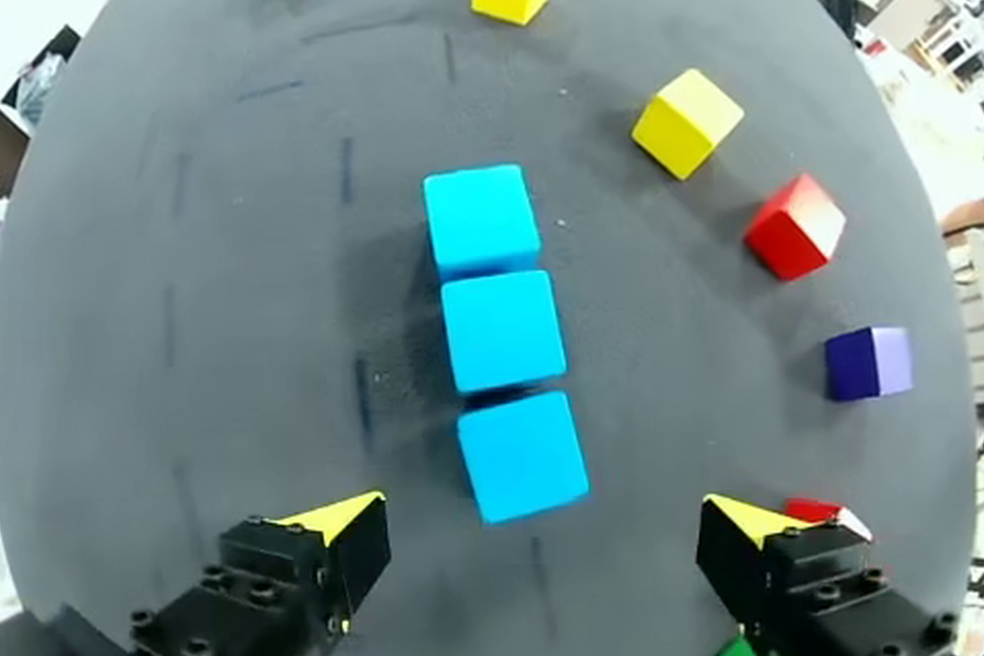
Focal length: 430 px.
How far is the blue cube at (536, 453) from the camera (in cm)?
11.4
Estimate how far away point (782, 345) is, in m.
0.164
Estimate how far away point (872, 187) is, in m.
0.200
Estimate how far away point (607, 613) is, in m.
0.134
